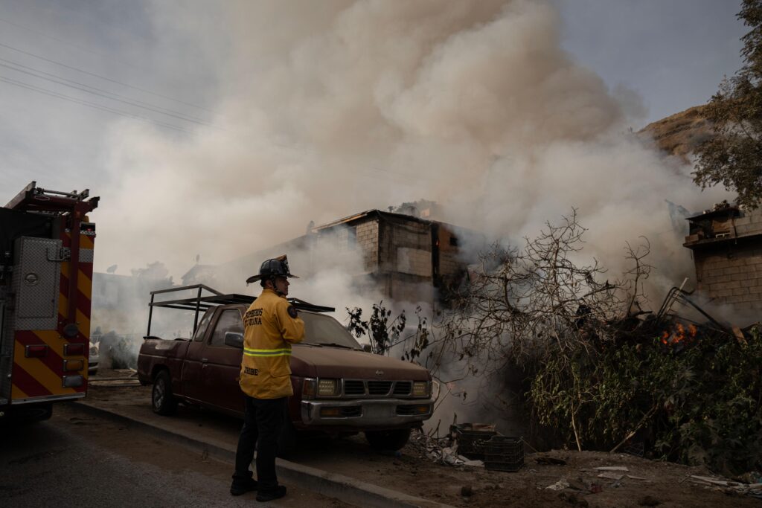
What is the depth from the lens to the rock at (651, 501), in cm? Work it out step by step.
Edge pixels: (638, 501), (660, 501)
Actual span across the line of sight ≈ 16.6 cm
Span in the image = 660 − 638 = 22 px
Focal length ≈ 490 px
Depth = focal length × actual span ÷ span in the image = 490 × 16.6 ÷ 22 = 369.7 cm
